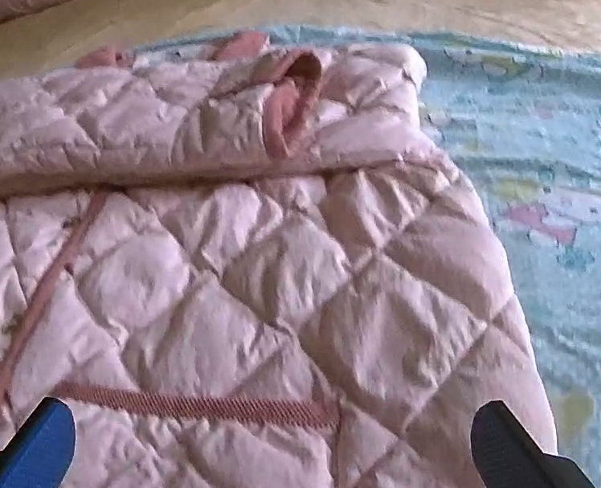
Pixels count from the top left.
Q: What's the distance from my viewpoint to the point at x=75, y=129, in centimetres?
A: around 33.7cm
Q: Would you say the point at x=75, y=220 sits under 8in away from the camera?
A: no
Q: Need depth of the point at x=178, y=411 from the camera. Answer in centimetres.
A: around 20.0cm
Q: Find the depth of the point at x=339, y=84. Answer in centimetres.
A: around 39.6cm
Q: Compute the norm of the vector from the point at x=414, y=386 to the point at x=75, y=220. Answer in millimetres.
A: around 257mm
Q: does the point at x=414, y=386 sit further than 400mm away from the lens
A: no
